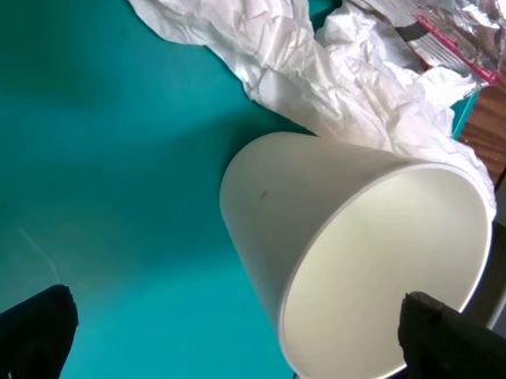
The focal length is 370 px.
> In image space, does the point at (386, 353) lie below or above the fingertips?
below
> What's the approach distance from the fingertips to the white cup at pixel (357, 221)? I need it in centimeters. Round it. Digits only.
6
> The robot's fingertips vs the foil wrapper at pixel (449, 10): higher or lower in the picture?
lower
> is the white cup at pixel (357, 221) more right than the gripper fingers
yes
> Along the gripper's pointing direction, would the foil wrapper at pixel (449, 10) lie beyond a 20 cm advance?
no
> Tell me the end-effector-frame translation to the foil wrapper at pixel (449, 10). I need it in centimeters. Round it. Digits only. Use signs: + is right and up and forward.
9, 7, 9
